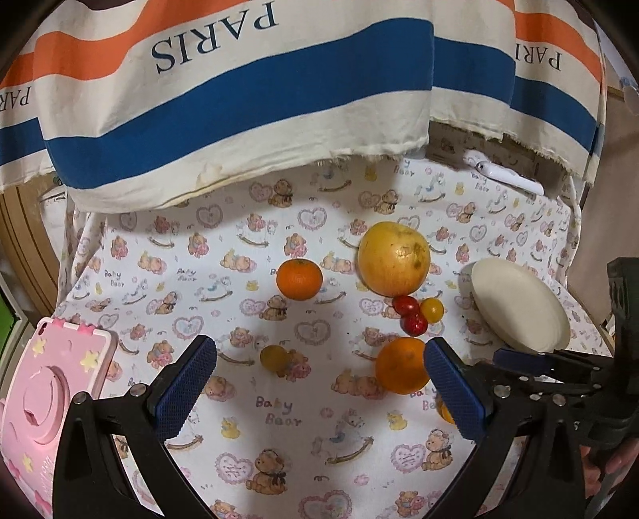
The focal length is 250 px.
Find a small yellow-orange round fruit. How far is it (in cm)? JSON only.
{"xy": [393, 254], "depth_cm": 24.7}
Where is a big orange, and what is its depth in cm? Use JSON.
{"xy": [400, 372], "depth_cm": 17.0}
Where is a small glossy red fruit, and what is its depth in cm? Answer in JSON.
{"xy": [404, 305], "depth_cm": 25.3}
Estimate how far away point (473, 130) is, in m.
0.197
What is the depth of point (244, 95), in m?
0.169
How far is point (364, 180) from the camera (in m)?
0.276
